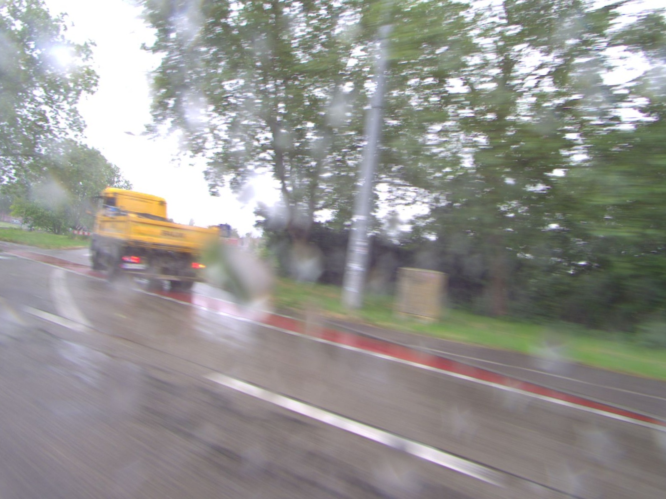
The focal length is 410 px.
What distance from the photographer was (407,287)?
11.7 metres

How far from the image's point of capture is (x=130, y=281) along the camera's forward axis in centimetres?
1120

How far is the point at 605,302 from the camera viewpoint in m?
14.6

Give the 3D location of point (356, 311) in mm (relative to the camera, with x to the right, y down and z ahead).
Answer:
(694, 1766, 12017)

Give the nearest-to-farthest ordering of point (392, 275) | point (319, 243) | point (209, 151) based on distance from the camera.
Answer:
point (392, 275) < point (319, 243) < point (209, 151)

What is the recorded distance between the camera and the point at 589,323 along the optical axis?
1481 centimetres

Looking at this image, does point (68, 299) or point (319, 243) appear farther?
point (319, 243)

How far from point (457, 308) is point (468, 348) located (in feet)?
22.5

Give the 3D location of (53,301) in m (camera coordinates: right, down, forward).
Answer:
(-5.51, 1.00, 8.27)

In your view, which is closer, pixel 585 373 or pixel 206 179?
pixel 585 373

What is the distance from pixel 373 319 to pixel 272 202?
16.5 metres

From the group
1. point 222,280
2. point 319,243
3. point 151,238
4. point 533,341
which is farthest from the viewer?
point 319,243

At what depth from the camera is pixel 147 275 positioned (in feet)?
38.7

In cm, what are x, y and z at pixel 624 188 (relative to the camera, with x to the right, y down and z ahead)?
(682, -137, 940)

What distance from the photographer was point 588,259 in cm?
2349

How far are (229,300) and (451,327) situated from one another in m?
6.54

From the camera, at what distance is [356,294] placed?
1213cm

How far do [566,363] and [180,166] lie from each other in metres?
23.6

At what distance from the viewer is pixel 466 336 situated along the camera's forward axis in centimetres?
1003

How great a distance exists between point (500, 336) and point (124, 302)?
9.29 meters

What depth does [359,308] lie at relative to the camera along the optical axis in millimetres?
12157

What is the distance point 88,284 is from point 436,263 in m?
13.3

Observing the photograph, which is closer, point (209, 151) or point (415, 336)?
point (415, 336)
